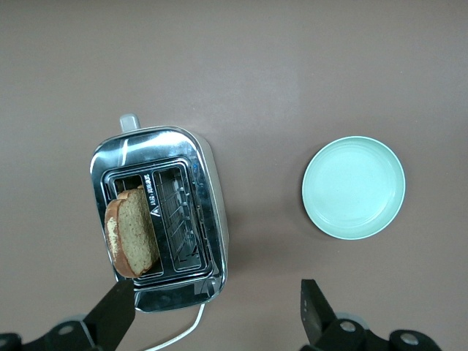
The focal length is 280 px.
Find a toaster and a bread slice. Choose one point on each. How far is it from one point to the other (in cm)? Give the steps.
Toaster: pixel (168, 160), depth ≈ 36.1 cm
Bread slice: pixel (129, 230), depth ≈ 34.6 cm
Difference across the image ≈ 9.8 cm
Depth difference = 36.1 - 34.6 = 1.5 cm
Total distance = √(difference across the image² + depth difference²) = √(9.8² + 1.5²) = 9.9 cm
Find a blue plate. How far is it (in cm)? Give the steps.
Location: (353, 184)
Opposite edges: (353, 136), (353, 239)
Size in pixels = 239 - 136 = 103 px
Actual size ≈ 19.9 cm
Distance = focal length × actual size / size in pixels = 280 × 19.9 / 103 = 54.1 cm
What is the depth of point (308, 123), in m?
0.542
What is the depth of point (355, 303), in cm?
58.4
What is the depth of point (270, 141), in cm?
54.4
